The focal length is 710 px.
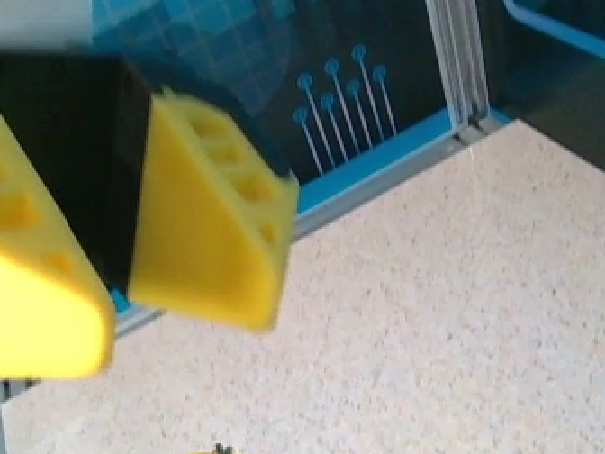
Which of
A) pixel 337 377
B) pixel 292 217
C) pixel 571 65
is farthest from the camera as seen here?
pixel 571 65

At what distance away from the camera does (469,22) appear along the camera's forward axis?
0.857 meters

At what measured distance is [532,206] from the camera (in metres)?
0.775

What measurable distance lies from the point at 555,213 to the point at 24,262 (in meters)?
0.715

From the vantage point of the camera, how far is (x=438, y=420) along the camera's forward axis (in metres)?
0.623

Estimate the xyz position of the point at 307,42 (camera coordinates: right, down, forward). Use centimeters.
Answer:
(0.3, -21.2, 81.6)

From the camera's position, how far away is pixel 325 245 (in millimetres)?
818

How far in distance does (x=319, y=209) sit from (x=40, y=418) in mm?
411

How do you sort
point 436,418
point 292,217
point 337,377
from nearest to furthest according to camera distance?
1. point 292,217
2. point 436,418
3. point 337,377

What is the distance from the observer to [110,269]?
0.643ft

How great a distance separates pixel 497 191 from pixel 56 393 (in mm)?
540

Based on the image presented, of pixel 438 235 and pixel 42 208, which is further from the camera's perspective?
pixel 438 235

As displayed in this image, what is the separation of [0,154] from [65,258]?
2.9 cm

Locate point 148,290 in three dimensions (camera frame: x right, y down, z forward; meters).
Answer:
(-0.040, 0.017, 0.181)

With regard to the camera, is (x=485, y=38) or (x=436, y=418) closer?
(x=436, y=418)

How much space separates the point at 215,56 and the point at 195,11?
0.057 metres

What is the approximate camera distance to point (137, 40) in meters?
0.729

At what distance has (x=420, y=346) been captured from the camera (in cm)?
68.4

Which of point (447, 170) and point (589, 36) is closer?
point (589, 36)

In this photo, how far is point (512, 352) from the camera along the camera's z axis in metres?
0.654

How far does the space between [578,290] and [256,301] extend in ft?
1.960

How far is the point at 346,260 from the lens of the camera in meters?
0.791

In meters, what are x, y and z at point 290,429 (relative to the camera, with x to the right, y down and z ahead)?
(-0.012, 0.187, 0.654)
